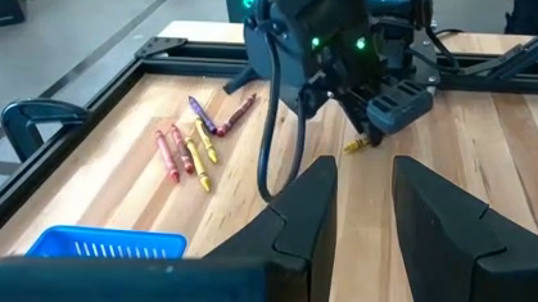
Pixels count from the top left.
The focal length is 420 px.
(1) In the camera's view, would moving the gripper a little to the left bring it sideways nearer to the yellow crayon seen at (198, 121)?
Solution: yes
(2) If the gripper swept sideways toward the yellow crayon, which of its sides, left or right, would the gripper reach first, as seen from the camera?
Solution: right
